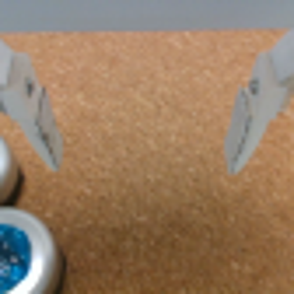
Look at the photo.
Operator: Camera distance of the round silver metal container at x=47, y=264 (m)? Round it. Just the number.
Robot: 0.21
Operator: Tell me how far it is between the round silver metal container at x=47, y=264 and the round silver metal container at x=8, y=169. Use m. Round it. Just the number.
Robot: 0.07
